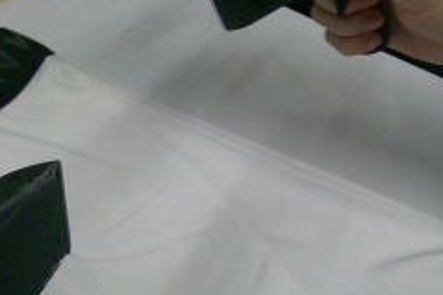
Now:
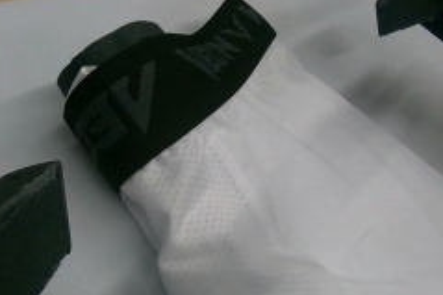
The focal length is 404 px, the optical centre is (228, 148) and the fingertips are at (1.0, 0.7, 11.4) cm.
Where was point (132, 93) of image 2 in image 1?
out of view
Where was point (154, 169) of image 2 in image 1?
out of view
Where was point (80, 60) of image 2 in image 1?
out of view
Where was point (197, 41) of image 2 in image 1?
out of view
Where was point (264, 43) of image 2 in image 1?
[33, 66]
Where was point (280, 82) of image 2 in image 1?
[55, 97]
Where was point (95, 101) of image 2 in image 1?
out of view
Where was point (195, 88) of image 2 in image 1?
out of view
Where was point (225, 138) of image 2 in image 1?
out of view
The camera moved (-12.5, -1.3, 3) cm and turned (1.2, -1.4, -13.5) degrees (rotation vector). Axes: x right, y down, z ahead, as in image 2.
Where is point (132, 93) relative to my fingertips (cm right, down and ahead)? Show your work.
In image 1: out of view, so can't triangulate
Depth by eye ≈ 13.7 cm
Right of the camera = (x - centre x) · depth / focal length = (132 - 228) · 13.7 / 404 = -3.3 cm
Down from the camera = (y - centre y) · depth / focal length = (93 - 148) · 13.7 / 404 = -1.9 cm
From the fingertips = (right, down, depth) - fingertips = (-3.3, -1.9, 13.7) - (1.0, 0.7, 11.4) = (-4.3, -2.6, 2.3) cm
If I closed now, would that point be between the fingertips? no
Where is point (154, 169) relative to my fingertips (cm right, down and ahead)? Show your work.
In image 1: out of view, so can't triangulate
Depth by eye ≈ 13.7 cm
Right of the camera = (x - centre x) · depth / focal length = (154 - 228) · 13.7 / 404 = -2.5 cm
Down from the camera = (y - centre y) · depth / focal length = (169 - 148) · 13.7 / 404 = 0.7 cm
From the fingertips = (right, down, depth) - fingertips = (-2.5, 0.7, 13.7) - (1.0, 0.7, 11.4) = (-3.5, 0.0, 2.3) cm
If I closed now, would that point be between the fingertips? no
